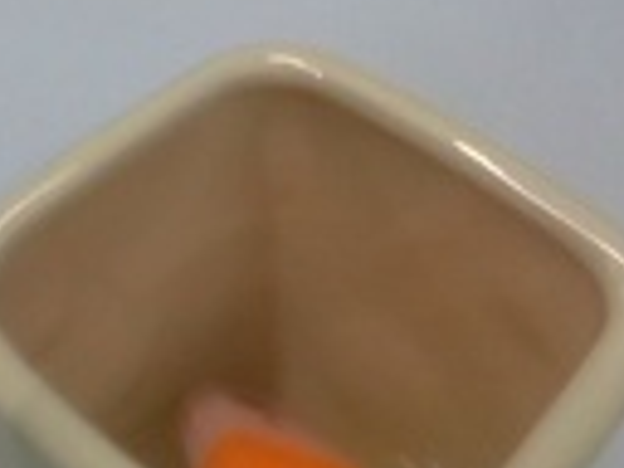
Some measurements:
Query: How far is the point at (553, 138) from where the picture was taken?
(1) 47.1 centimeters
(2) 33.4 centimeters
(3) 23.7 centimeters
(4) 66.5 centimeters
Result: (2)
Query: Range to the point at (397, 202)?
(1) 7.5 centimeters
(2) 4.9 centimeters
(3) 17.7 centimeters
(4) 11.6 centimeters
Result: (3)
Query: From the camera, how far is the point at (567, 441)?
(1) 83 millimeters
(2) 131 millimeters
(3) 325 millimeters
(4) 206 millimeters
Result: (2)
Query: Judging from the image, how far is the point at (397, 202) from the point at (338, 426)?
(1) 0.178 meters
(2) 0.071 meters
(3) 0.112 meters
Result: (2)
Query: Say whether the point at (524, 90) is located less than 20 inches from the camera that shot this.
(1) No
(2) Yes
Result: (2)
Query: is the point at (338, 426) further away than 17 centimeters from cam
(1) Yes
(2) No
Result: (1)
